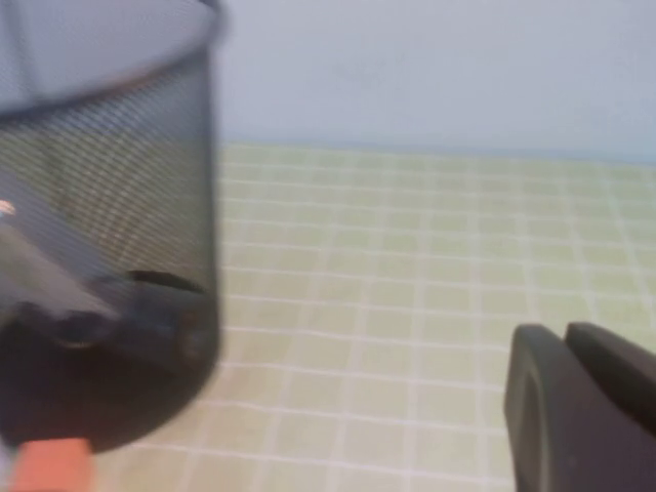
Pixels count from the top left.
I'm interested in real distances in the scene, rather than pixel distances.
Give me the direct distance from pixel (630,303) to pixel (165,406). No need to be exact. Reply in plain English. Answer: 393 mm
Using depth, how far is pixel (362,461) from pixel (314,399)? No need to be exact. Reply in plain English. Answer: About 65 mm.
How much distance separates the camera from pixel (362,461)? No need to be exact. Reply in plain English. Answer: Depth: 421 mm.
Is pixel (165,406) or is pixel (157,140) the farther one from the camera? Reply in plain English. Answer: Looks like pixel (165,406).
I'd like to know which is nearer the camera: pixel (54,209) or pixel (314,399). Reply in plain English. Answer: Pixel (54,209).
